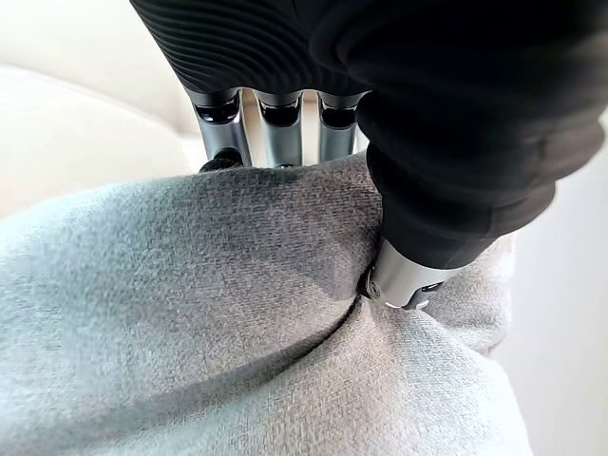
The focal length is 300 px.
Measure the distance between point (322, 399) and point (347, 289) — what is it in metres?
0.032

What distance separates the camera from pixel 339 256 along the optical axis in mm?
82

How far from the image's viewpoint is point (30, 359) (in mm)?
78

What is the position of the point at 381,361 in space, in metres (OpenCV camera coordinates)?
(0.023, 0.038, 0.096)

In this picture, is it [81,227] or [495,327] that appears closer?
[81,227]

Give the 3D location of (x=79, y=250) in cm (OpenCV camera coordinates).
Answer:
(-6.3, 0.2, 8.0)

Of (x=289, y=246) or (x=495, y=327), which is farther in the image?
(x=495, y=327)

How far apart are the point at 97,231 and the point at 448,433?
0.402 feet

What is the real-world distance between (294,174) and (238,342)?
0.158 ft

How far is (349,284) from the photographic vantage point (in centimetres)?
8.8

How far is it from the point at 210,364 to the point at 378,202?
2.56 inches

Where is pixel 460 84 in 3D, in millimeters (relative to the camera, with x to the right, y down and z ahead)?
(21, -22, 41)

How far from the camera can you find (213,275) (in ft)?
0.255

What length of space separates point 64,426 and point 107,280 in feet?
0.137

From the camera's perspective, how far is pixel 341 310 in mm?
90

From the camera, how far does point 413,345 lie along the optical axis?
0.102 meters

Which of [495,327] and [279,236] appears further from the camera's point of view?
[495,327]

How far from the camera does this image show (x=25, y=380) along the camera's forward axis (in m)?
0.077

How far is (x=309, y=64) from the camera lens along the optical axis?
0.073 m

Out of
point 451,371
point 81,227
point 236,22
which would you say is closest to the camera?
point 236,22

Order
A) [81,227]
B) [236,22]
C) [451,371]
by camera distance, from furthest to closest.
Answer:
[451,371], [81,227], [236,22]

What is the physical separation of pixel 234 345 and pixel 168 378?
2.1 cm

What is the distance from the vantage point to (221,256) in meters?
0.077
